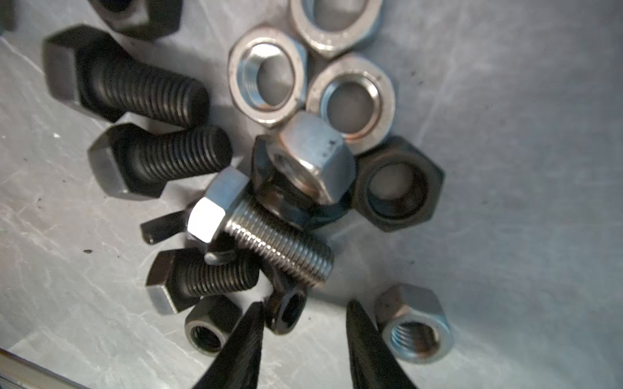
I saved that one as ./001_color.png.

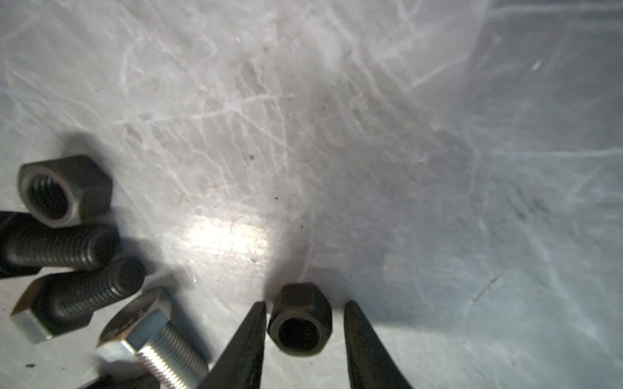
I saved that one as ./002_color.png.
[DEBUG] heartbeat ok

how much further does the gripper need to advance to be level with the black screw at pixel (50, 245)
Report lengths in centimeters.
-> 0.5 cm
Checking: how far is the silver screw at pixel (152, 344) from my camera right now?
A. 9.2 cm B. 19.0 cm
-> A
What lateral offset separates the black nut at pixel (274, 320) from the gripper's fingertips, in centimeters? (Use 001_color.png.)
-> 1.0 cm left
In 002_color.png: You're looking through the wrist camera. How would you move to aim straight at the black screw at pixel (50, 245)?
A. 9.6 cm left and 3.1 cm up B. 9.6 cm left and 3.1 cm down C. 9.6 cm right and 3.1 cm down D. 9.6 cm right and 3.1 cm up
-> A
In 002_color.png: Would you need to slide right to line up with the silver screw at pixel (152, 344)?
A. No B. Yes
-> A
